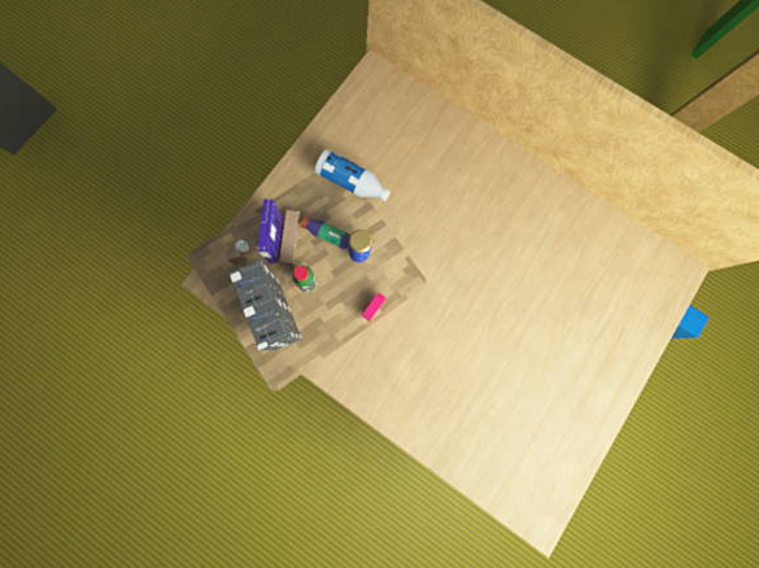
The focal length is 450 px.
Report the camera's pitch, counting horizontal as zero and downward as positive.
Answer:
~81°.
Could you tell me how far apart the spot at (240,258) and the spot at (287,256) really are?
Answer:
~112 millimeters.
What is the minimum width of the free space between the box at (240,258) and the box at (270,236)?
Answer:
~55 millimeters.
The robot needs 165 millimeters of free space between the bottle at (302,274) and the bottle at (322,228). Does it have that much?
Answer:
Nope.
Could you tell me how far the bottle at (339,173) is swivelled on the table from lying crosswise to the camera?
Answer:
~28°.
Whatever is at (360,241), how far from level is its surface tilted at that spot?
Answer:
~1°.
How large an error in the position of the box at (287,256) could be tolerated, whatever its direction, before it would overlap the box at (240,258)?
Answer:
~83 millimeters.
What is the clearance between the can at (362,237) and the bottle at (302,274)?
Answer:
~100 millimeters.
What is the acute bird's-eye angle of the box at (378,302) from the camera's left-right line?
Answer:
~55°.
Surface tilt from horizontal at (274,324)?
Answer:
~0°.
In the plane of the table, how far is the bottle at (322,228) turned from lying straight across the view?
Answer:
~25°.
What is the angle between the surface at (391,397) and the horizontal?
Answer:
~0°.
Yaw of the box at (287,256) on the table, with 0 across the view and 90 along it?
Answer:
~84°.
